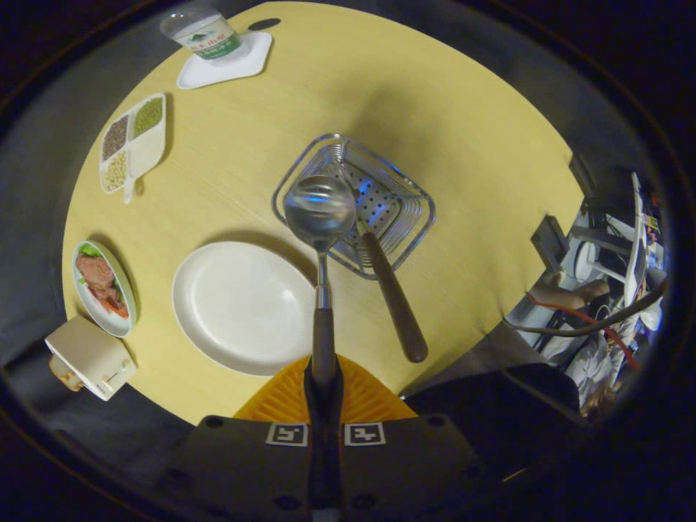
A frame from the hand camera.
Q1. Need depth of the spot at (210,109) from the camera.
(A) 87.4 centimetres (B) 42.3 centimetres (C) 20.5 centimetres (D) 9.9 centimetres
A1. (C)

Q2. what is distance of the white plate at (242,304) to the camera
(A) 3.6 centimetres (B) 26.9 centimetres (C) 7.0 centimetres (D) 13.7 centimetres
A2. (B)

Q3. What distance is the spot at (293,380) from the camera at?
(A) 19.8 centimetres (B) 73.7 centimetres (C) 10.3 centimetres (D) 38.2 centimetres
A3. (C)

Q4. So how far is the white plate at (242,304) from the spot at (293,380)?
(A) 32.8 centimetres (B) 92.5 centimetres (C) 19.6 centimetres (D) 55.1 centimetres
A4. (C)

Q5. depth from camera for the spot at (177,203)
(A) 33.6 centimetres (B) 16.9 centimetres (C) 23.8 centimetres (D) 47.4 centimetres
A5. (C)

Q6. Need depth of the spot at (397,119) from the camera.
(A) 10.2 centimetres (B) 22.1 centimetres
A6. (B)

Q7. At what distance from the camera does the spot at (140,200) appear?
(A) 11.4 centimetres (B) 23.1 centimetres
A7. (B)

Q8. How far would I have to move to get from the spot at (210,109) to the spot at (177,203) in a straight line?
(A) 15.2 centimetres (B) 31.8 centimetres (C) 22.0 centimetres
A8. (A)

